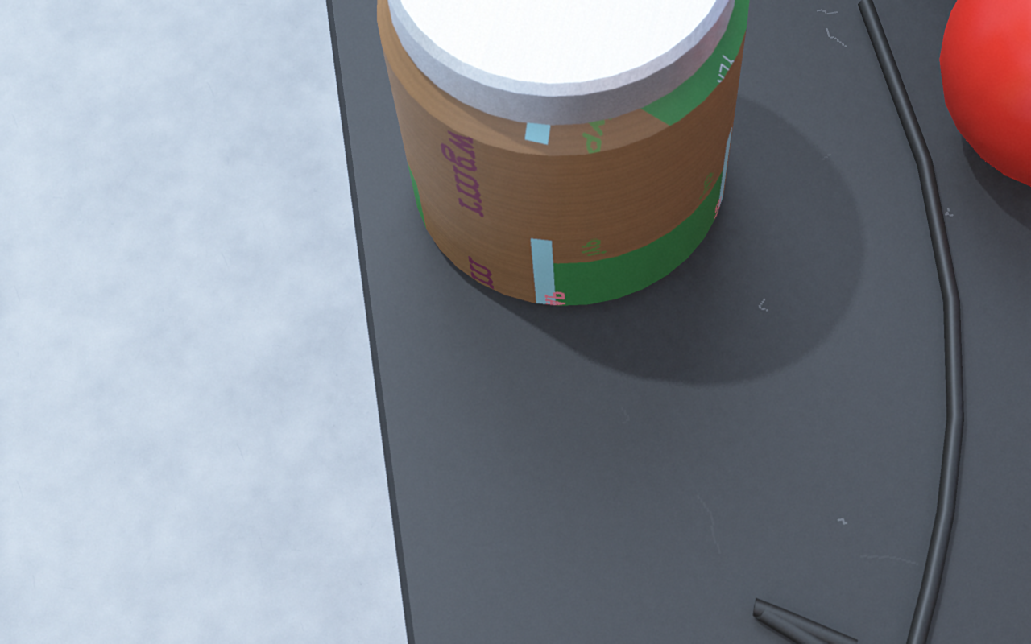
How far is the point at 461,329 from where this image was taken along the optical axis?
408 millimetres

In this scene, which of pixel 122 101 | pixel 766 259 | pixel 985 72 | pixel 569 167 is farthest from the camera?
pixel 122 101

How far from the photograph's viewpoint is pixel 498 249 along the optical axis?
38.3 centimetres

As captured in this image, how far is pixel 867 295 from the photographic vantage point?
40.6cm

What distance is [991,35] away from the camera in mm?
378

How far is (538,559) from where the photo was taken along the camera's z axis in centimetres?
37.9

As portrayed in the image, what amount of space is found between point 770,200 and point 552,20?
4.56 inches

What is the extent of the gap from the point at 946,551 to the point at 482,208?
0.14 metres

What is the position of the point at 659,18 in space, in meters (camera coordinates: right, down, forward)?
(0.031, -0.065, 0.327)

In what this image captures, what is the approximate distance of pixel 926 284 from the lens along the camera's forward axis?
40.7 cm

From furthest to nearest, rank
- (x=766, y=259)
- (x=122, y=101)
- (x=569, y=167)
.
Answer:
(x=122, y=101) → (x=766, y=259) → (x=569, y=167)

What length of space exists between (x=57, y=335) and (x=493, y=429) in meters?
0.99

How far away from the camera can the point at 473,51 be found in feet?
1.07

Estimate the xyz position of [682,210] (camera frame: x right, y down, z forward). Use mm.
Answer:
(42, -28, 380)

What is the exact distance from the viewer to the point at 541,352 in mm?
404

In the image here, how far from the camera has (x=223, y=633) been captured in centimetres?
118.6

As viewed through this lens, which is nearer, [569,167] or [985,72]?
[569,167]

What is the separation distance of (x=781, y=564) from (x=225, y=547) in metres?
0.90

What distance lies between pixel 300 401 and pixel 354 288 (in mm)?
112

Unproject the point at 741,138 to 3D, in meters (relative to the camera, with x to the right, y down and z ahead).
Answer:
(0.064, -0.052, 0.430)

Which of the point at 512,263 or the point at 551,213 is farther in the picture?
the point at 512,263

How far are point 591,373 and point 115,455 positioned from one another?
3.049ft
